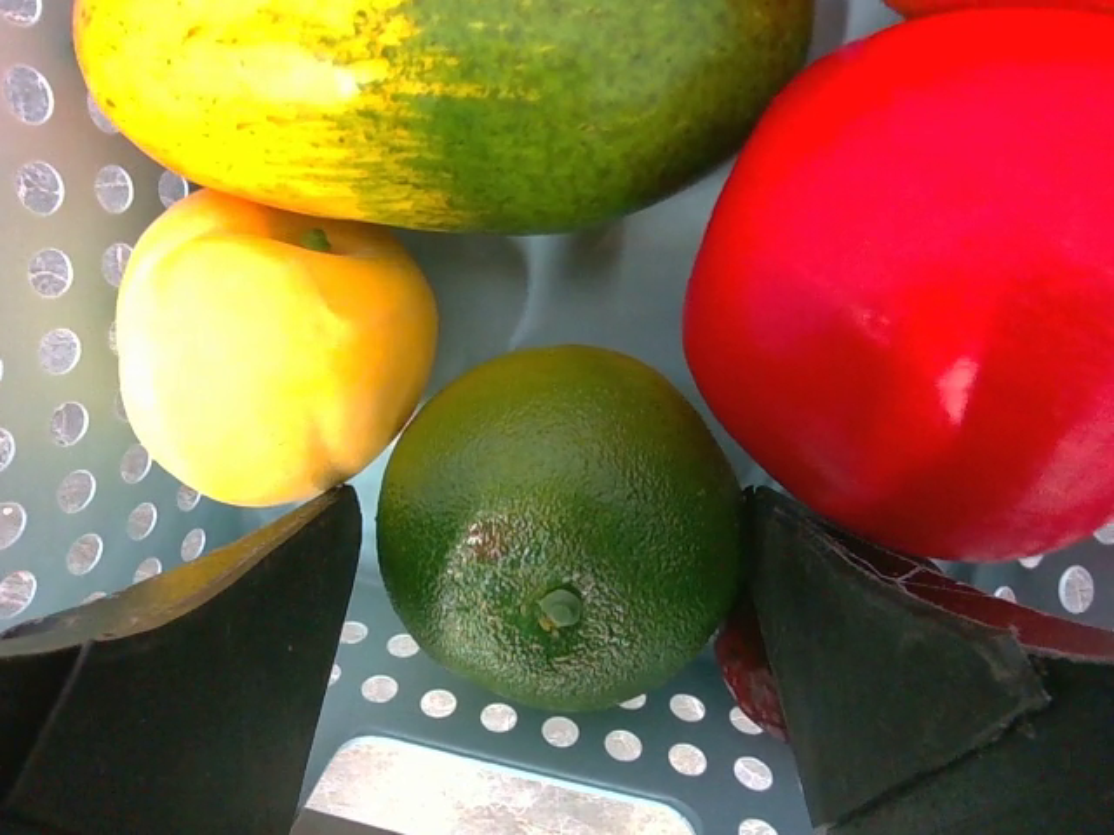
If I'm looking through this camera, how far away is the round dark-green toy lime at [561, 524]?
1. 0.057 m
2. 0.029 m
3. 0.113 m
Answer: 3
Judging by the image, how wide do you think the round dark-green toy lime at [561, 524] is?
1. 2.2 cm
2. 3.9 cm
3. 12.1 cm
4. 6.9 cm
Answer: 4
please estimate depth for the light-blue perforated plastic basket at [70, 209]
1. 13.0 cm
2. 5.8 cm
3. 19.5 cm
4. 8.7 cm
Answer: 1
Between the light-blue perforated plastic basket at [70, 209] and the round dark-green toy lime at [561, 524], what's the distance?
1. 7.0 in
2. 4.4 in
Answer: 2
